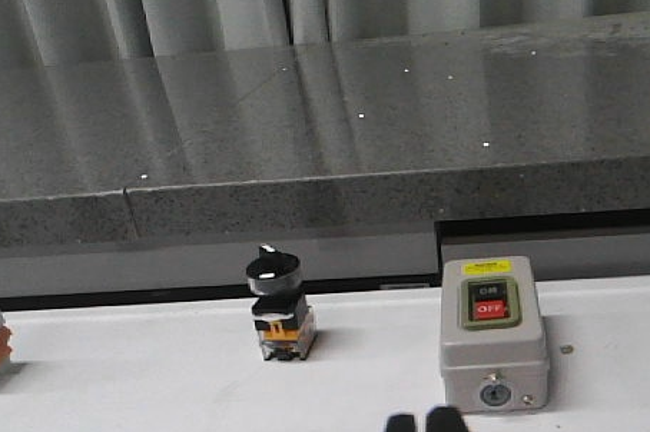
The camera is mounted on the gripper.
Teleop here, how wide is the grey box so I can set the jaws? [m] Return JSON.
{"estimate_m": 0.057}
the depth at the grey box? [m] Return JSON.
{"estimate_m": 0.374}
